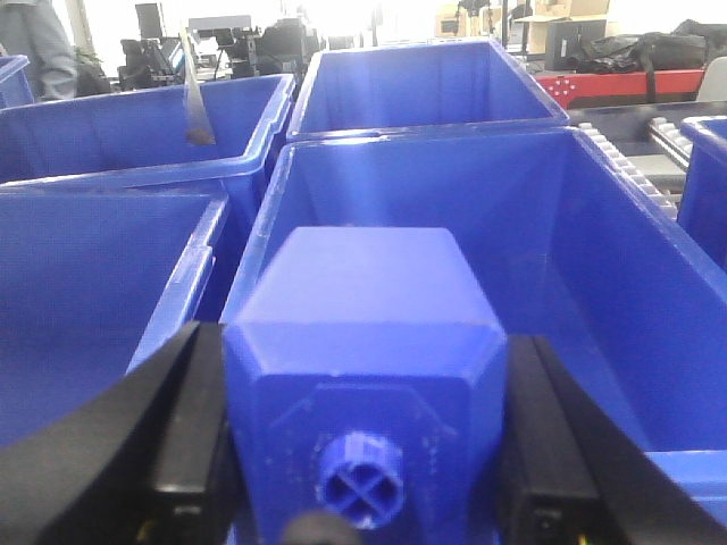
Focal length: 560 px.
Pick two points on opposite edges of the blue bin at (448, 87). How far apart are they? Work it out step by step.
Actual size ~ 34.0 cm
Edges: (300, 95), (536, 83)
Size in pixels = sqrt((536 - 300)**2 + (95 - 83)**2) = 236 px
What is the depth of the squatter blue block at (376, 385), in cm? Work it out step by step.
Actual size ~ 3.9 cm
Edges: (228, 384), (503, 387)
Size in pixels = sqrt((503 - 228)**2 + (387 - 384)**2) = 275 px
Depth = focal length * actual size / size in pixels = 560 * 3.9 / 275 = 7.9 cm
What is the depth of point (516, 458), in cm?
7.8
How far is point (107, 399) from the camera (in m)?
0.08
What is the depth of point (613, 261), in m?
0.53
